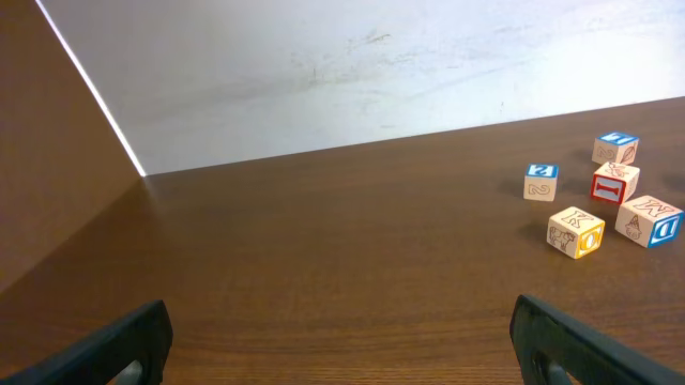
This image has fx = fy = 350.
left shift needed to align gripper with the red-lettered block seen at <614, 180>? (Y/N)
N
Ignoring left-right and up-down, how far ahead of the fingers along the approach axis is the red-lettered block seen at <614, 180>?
24.8cm
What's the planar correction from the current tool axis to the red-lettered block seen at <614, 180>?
27.4cm right and 6.8cm down
